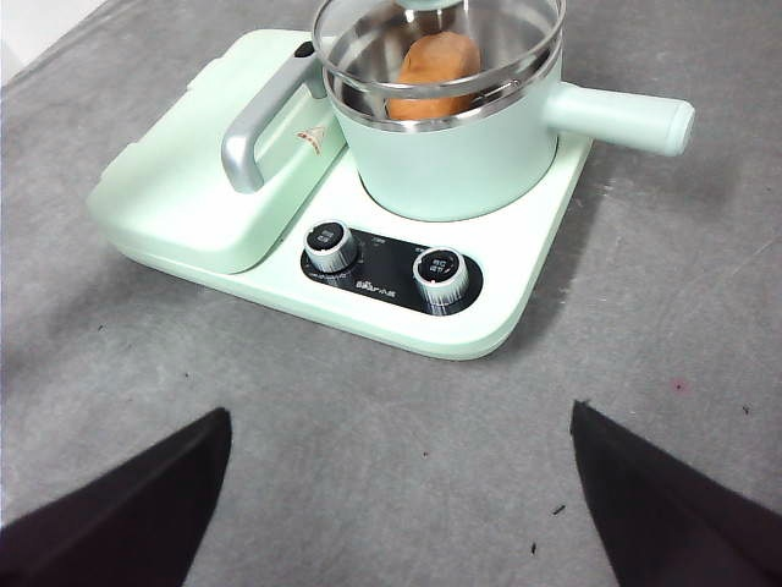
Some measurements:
Quick one: left or right to back the gripper off from the orange-brown potato?
A. left
B. right
A

The lid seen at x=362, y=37 left of the jaws?
A. Yes
B. No
A

